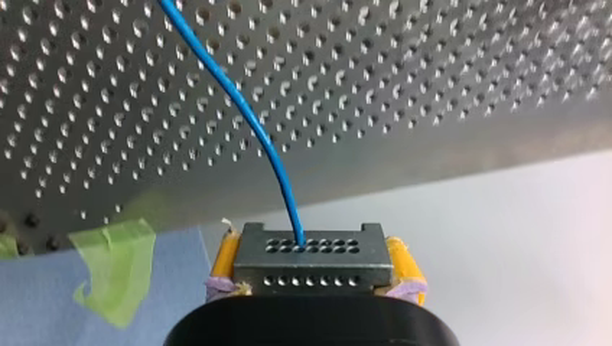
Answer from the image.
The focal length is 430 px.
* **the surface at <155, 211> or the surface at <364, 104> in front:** surface at <364, 104>
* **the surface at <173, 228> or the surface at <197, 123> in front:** surface at <197, 123>
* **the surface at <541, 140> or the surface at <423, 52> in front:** surface at <423, 52>
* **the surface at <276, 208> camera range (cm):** 37.9
